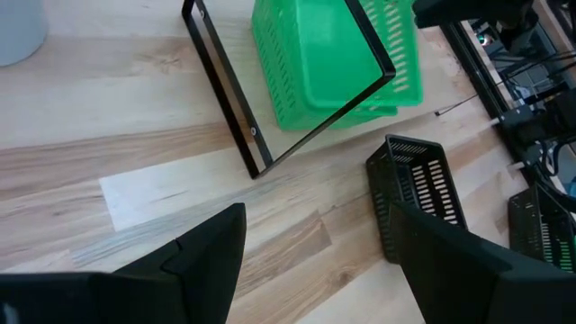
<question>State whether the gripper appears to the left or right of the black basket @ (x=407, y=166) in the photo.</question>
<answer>Left.</answer>
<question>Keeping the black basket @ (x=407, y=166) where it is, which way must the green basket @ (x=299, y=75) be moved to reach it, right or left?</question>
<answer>Right.</answer>
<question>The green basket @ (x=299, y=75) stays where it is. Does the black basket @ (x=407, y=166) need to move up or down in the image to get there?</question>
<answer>Up.</answer>
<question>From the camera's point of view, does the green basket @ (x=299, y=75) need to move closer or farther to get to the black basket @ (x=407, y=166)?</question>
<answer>Farther.</answer>
